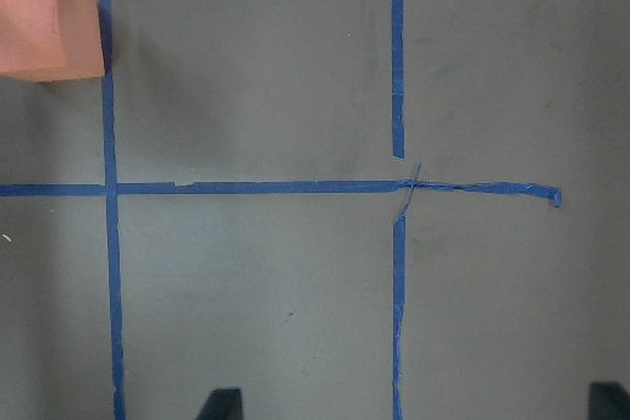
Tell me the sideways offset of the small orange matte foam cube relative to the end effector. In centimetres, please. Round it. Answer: Left: 25cm.
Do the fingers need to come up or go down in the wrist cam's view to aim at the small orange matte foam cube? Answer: Up.
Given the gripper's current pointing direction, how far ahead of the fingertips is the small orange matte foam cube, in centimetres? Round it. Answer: Roughly 27cm.
